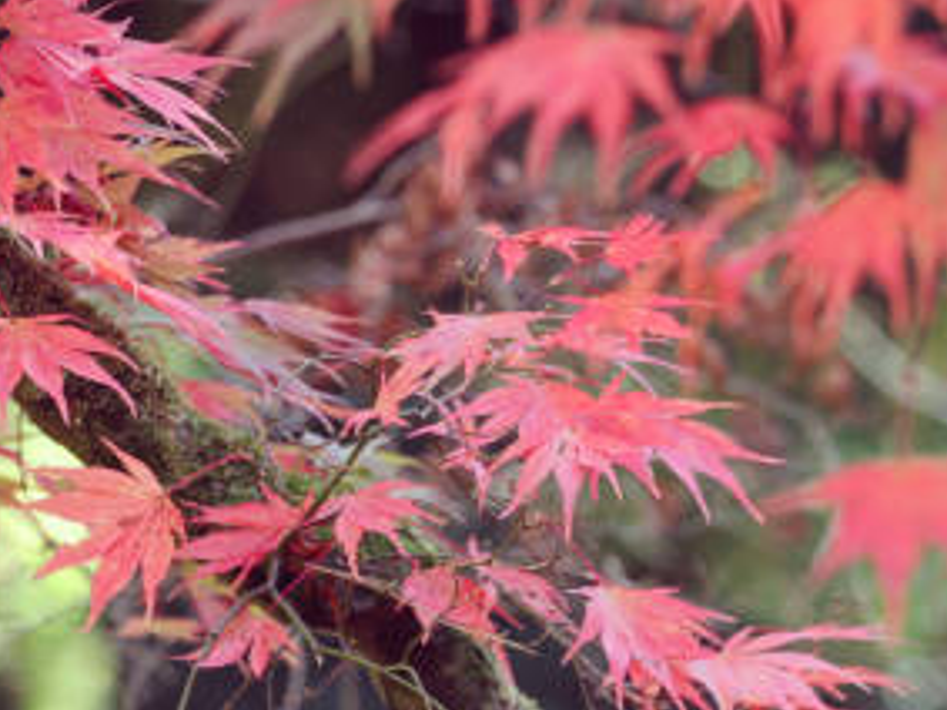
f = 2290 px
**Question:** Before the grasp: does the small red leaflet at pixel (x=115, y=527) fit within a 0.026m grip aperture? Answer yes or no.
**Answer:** No.

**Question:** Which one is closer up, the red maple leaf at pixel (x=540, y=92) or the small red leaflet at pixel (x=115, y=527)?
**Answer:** The red maple leaf.

